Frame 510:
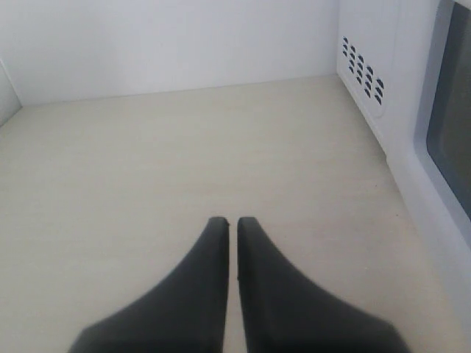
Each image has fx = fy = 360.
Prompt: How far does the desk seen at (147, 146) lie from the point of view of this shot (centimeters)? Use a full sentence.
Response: From where the picture was taken, the desk seen at (147, 146) is about 51.4 cm away.

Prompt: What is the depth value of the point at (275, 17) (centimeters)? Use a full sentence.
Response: From the viewpoint of this photo, the point at (275, 17) is 58.4 cm away.

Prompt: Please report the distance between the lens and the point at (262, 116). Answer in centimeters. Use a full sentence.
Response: The distance from the camera to the point at (262, 116) is 55.2 cm.

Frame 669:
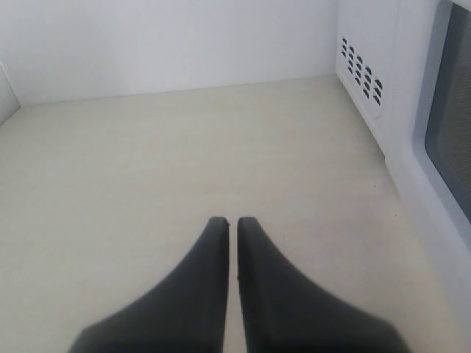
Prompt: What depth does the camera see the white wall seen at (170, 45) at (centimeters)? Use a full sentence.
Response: The white wall seen at (170, 45) is at a depth of 61.4 cm.

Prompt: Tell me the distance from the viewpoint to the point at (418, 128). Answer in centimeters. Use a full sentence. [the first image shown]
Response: Seen from the camera, the point at (418, 128) lies at a depth of 34.4 cm.

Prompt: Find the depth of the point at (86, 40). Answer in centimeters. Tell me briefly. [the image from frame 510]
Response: The point at (86, 40) is at a depth of 61.4 cm.

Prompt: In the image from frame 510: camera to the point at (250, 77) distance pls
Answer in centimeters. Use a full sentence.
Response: The picture puts the point at (250, 77) at a depth of 64.4 cm.

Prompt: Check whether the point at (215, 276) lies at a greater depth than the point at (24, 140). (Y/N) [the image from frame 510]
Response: N

